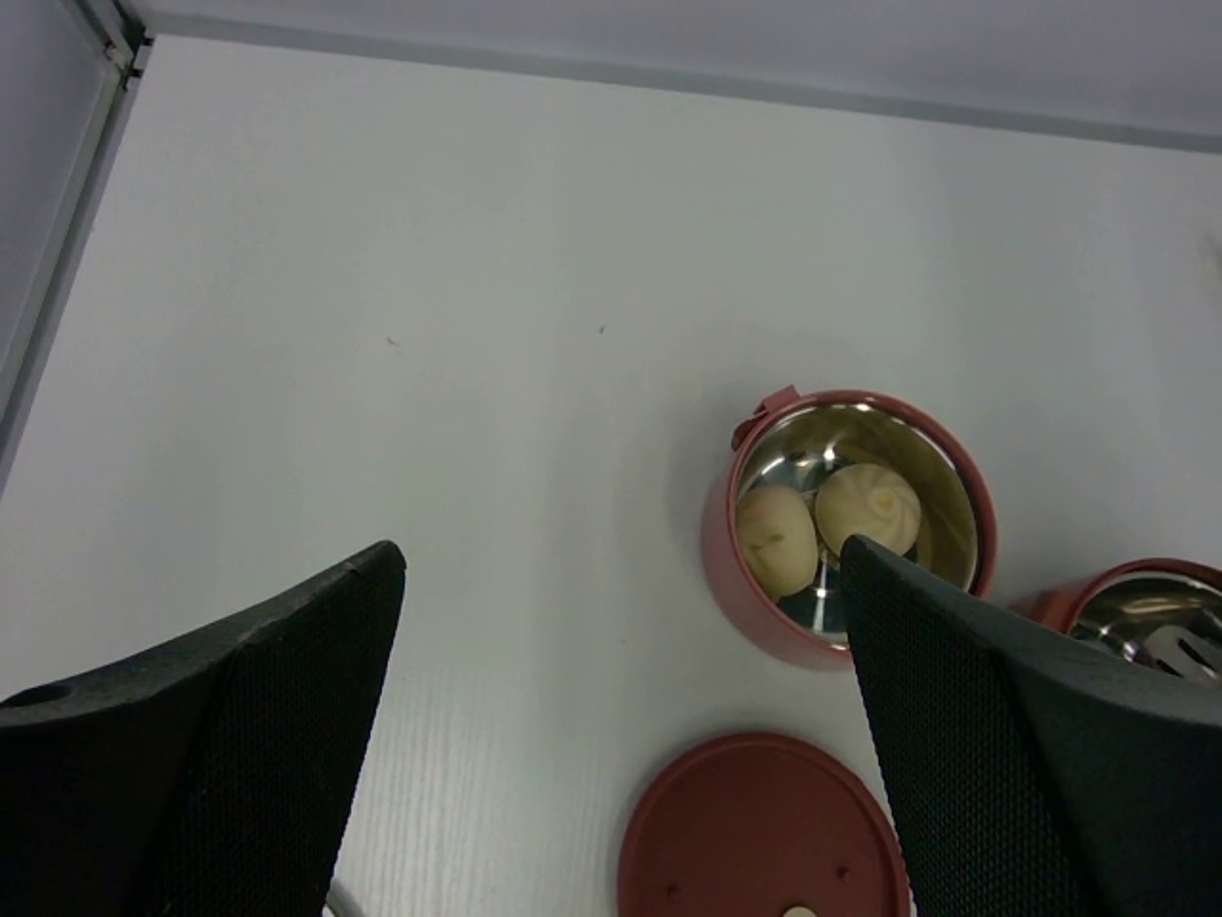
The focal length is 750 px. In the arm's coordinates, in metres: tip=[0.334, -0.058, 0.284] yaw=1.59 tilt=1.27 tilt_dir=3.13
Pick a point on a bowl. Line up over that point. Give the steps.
Bowl: at (799, 438)
Where the gripper would land: (569, 686)
Offset right in the picture ≈ 0.122 m
Offset up in the picture ≈ 0.128 m
Picture right, in the arm's axes = (cos(yaw), sin(yaw)) = (cos(1.59), sin(1.59)) = (-0.019, 1.000)
Picture up, in the arm's axes = (-sin(yaw), cos(yaw)) = (-1.000, -0.019)
Move = offset right * picture right + offset up * picture up = 0.122 * (-0.019, 1.000) + 0.128 * (-1.000, -0.019) = (-0.130, 0.120) m
New position = tip + move = (0.334, -0.058) + (-0.130, 0.120) = (0.204, 0.062) m
Distance to move = sqrt((-0.130)^2 + 0.120^2) = 0.177 m
Already lined up (within 0.02 m)? 0.177 >= 0.02, so no
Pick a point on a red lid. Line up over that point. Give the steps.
Red lid: at (757, 826)
Where the gripper would land: (569, 686)
Offset right in the picture ≈ 0.097 m
Offset up in the picture ≈ -0.070 m
Picture right, in the arm's axes = (cos(yaw), sin(yaw)) = (cos(1.59), sin(1.59)) = (-0.019, 1.000)
Picture up, in the arm's axes = (-sin(yaw), cos(yaw)) = (-1.000, -0.019)
Move = offset right * picture right + offset up * picture up = 0.097 * (-0.019, 1.000) + (-0.070) * (-1.000, -0.019) = (0.068, 0.098) m
New position = tip + move = (0.334, -0.058) + (0.068, 0.098) = (0.402, 0.040) m
Distance to move = sqrt(0.068^2 + 0.098^2) = 0.119 m
Already lined up (within 0.02 m)? 0.119 >= 0.02, so no
